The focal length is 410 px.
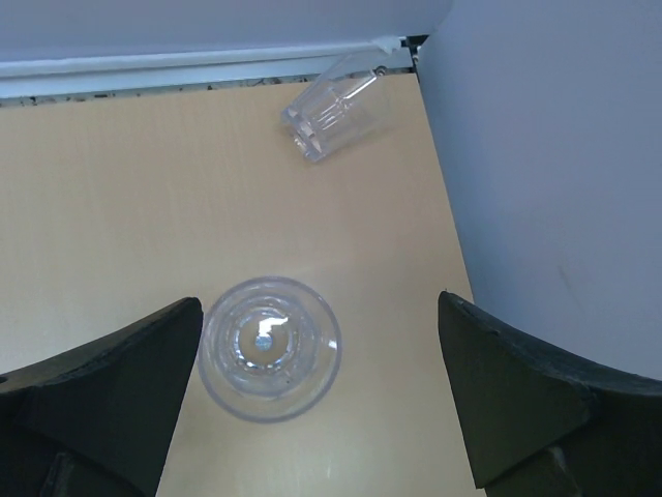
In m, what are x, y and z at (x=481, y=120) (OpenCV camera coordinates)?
(0.129, -0.114, 0.355)

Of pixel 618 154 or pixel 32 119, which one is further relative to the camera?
pixel 32 119

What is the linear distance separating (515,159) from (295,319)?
220 mm

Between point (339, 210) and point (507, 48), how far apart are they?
0.183 meters

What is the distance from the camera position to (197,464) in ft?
0.982

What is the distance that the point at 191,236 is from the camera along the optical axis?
32.5cm

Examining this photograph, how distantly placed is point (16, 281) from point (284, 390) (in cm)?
21.2

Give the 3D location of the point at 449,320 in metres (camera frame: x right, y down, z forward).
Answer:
(0.038, 0.023, 0.135)

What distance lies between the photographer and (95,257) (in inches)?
12.02

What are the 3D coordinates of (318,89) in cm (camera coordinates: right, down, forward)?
(-1.2, -13.3, 33.4)

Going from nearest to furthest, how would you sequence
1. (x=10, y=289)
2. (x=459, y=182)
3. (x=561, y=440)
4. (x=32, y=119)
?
(x=561, y=440)
(x=10, y=289)
(x=32, y=119)
(x=459, y=182)

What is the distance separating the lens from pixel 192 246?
0.324m

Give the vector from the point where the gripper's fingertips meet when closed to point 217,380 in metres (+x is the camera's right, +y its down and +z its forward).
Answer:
(-0.083, 0.080, 0.163)

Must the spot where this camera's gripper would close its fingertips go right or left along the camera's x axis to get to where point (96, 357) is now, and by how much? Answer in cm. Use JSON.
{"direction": "left", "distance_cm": 4.7}

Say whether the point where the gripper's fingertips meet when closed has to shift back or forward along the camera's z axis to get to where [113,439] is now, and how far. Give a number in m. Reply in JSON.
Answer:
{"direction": "back", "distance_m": 0.060}

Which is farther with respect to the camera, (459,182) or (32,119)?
(459,182)

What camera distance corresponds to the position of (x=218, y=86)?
371mm

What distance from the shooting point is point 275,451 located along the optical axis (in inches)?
12.37

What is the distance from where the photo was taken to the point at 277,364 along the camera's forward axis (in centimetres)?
32.5

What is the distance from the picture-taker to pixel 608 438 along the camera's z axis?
5.7cm

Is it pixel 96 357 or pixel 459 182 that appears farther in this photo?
pixel 459 182

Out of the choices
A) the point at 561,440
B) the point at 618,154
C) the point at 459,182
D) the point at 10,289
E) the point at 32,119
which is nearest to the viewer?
the point at 561,440

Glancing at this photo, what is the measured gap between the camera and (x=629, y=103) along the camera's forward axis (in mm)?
237

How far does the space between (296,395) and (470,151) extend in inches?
10.35

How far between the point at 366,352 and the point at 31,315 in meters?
0.253

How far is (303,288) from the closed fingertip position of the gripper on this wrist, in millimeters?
193

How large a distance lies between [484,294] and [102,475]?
0.364m
